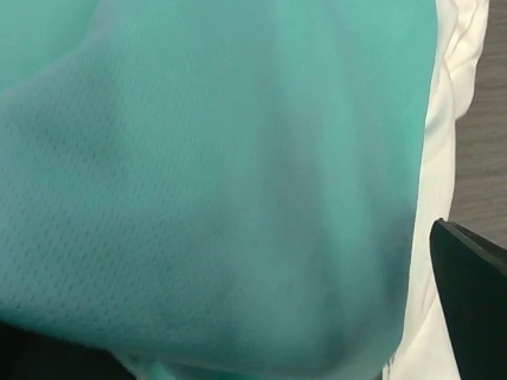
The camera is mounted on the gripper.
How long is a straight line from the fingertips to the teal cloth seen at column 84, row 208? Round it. About 0.08 metres.
